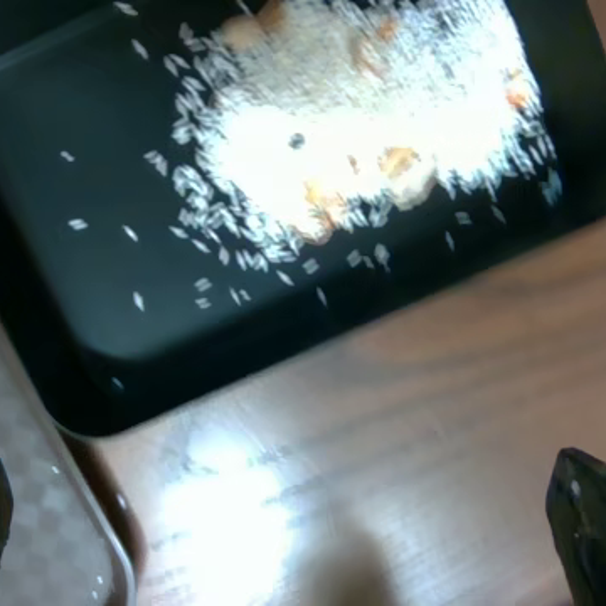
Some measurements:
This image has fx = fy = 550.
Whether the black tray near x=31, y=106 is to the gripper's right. no
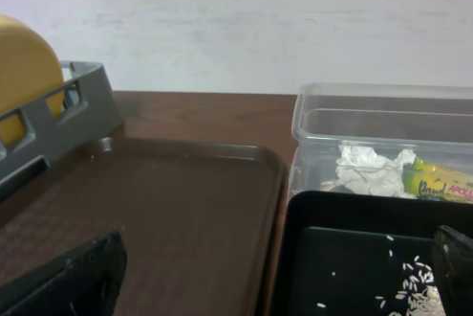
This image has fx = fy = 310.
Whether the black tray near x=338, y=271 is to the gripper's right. yes
